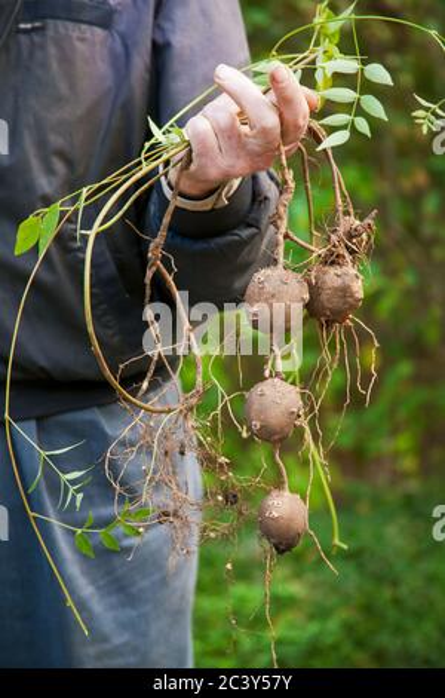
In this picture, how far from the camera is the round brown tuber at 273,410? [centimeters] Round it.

Its depth is about 131 centimeters.

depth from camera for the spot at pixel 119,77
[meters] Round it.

The depth is 1.62 meters.

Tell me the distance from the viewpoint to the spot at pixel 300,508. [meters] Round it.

The camera is 1.35 meters from the spot at pixel 300,508.

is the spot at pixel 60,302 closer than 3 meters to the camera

Yes

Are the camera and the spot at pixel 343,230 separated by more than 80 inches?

No

